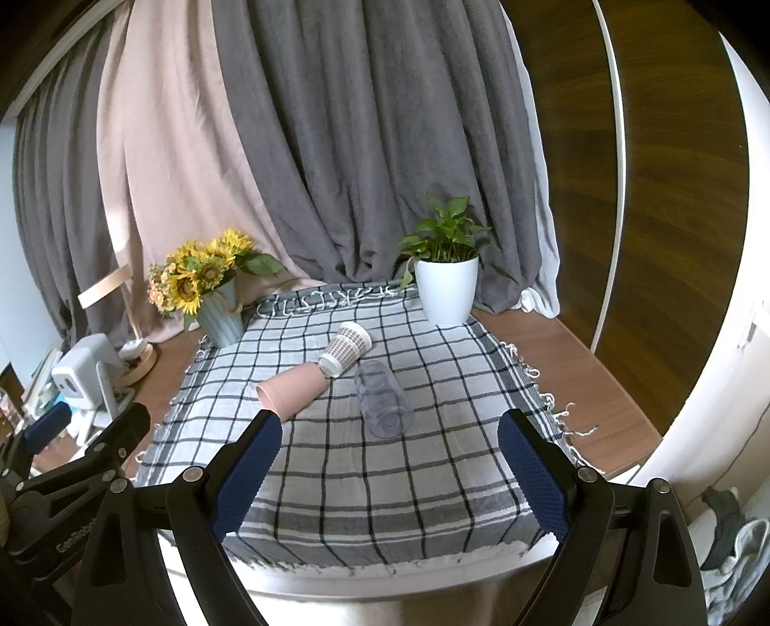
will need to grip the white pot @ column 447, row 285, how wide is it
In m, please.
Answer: Roughly 0.121 metres.
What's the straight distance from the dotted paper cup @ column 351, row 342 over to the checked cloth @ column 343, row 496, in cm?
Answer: It's about 28.2 centimetres.
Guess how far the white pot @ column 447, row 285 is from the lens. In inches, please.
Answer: Maybe 23.0 inches.
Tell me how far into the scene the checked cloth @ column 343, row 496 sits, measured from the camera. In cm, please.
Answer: It's 33.3 centimetres away.
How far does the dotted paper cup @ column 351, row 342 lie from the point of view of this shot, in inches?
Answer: About 21.3 inches from the camera.
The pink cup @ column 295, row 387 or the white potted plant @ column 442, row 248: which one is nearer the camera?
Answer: Looks like the pink cup.
